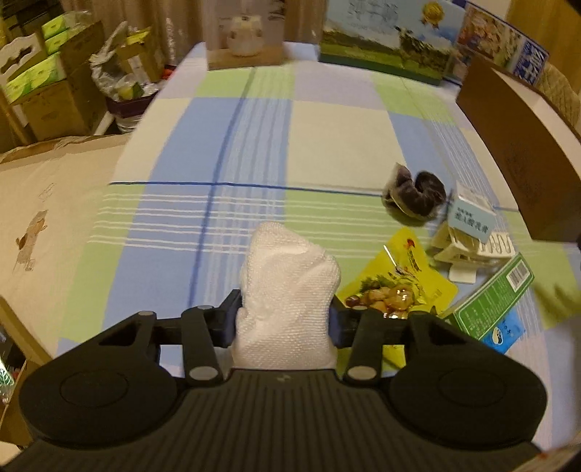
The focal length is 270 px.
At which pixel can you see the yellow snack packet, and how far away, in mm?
[398,283], 197 mm

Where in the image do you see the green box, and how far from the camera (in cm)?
(491, 298), 14.7 cm

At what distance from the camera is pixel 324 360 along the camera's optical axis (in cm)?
11.1

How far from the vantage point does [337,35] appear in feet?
1.30

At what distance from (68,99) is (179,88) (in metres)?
0.65

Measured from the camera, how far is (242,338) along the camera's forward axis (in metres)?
0.11

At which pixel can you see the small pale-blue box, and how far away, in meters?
(470,216), 0.172 meters

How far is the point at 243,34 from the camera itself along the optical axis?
35.5 cm

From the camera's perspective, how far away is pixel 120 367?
0.06 m

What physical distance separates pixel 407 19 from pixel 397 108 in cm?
19.9

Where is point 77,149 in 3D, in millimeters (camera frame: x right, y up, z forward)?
(-686, 270, 678)

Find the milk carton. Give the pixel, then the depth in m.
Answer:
(384, 39), 0.390 m

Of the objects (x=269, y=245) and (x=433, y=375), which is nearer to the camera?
(x=433, y=375)

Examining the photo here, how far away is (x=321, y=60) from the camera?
0.44 metres

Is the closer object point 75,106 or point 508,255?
point 508,255

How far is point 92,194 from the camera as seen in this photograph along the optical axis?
0.58m

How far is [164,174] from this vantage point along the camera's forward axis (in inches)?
10.42

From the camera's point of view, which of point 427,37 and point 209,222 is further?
point 427,37

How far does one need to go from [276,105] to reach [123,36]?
0.87 meters

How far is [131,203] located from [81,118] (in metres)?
0.82

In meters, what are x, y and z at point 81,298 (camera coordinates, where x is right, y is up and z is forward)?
(-0.176, -0.059, 0.181)
